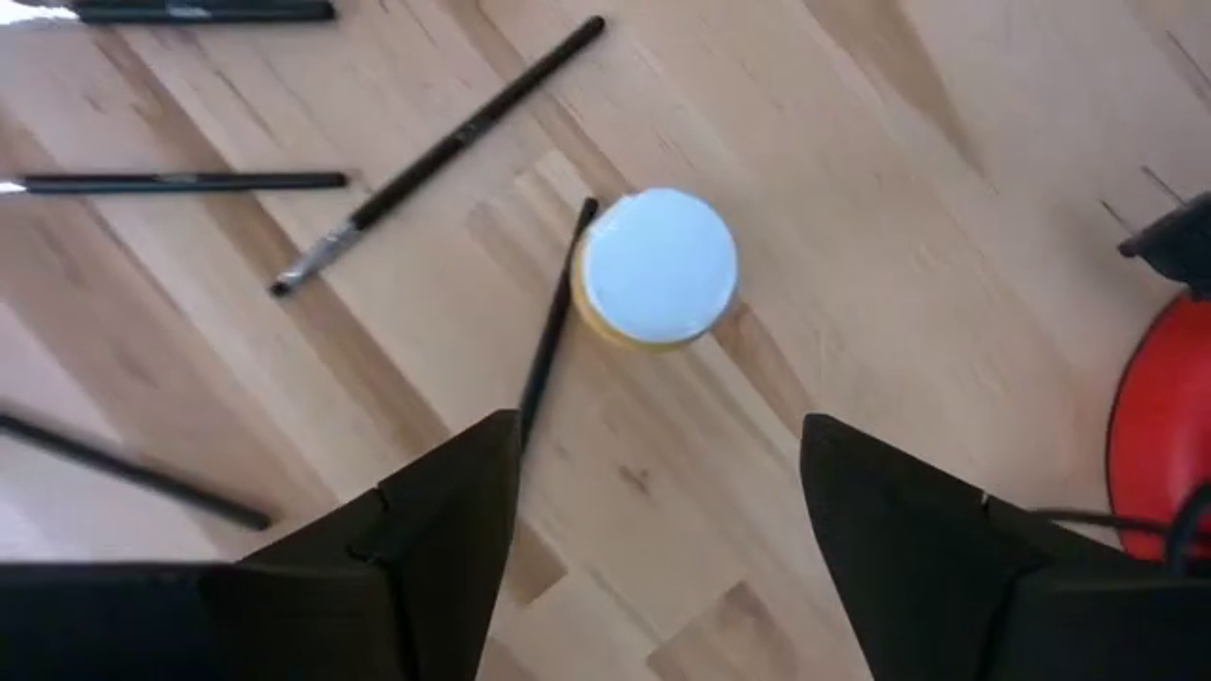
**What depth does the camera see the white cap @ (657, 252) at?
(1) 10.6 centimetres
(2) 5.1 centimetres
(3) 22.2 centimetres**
(1)

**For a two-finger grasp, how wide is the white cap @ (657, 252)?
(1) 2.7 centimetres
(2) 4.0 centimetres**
(1)

